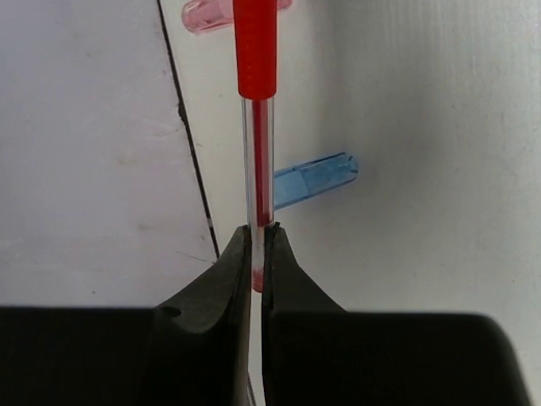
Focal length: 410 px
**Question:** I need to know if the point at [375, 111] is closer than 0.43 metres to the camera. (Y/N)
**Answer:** Y.

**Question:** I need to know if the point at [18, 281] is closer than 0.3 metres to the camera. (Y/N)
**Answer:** N.

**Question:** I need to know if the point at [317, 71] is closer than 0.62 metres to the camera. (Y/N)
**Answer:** Y.

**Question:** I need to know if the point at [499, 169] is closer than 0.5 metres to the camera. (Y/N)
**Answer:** Y.

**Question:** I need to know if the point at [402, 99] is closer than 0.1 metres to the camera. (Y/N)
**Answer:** N.

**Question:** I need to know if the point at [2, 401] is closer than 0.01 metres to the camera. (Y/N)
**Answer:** N.

